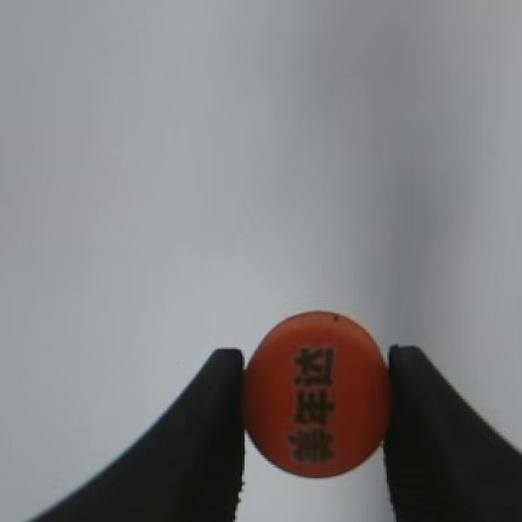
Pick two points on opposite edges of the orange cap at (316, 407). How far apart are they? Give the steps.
Real size: about 3.1 cm
Edge pixels: (316, 312), (316, 477)
Apparent size = 477 - 312 = 165 px
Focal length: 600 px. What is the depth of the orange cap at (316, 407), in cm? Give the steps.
Distance from the camera = focal length * real size / apparent size = 600 * 3.1 / 165 = 11.3 cm
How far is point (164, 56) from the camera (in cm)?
30.3
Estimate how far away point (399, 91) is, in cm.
30.7
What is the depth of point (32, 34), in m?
0.300
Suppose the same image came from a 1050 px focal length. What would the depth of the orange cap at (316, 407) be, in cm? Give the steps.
Distance from the camera = focal length * real size / apparent size = 1050 * 3.1 / 165 = 19.7 cm
